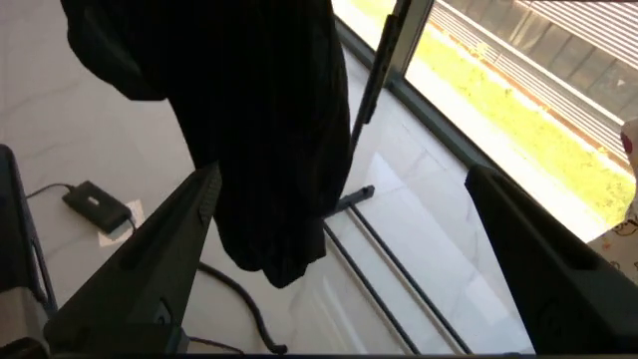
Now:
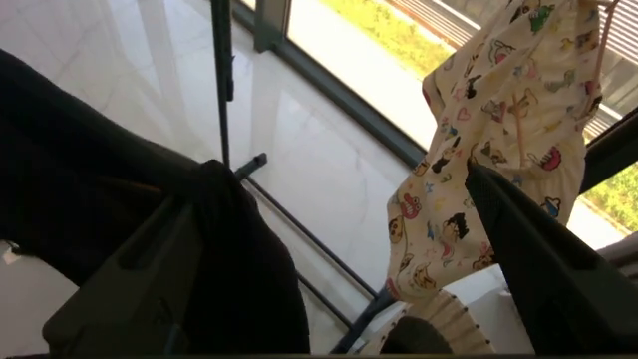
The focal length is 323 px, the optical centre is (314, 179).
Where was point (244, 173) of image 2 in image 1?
[350, 201]
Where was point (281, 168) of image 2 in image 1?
[387, 204]
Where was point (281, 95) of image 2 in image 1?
[392, 131]
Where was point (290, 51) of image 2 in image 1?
[406, 91]
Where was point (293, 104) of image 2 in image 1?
[403, 142]
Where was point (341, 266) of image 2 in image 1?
[445, 328]
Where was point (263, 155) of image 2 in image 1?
[371, 187]
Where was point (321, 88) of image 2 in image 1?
[434, 131]
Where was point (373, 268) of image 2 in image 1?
[483, 339]
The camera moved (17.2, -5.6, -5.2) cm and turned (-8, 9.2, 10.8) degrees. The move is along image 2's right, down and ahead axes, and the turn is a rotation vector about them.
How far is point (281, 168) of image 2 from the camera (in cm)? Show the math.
Same point in image 1: (387, 204)
Lens distortion: small
With the camera's turn undone = (387, 204) rotated by (8, -9.2, -10.8) degrees = (333, 150)
Shift in x = 333 − 281 = 52 px
Pixels from centre = 333 − 314 = 19 px
Depth = (focal length × move right − pixels from centre × move ahead) / shift = (323 × 17.2 − 19 × (-5.2)) / 52 = (5555.6 − (-98.8)) / 52 = 5654.4 / 52 = 108.7 cm
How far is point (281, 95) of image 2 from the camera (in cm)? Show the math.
Same point in image 1: (392, 131)
Lens distortion: small
With the camera's turn undone = (392, 131) rotated by (8, -9.2, -10.8) degrees = (326, 76)
Shift in x = 326 − 281 = 45 px
Pixels from centre = 326 − 314 = 12 px
Depth = (focal length × move right − pixels from centre × move ahead) / shift = (323 × 17.2 − 12 × (-5.2)) / 45 = (5555.6 − (-62.4)) / 45 = 5618 / 45 = 124.8 cm
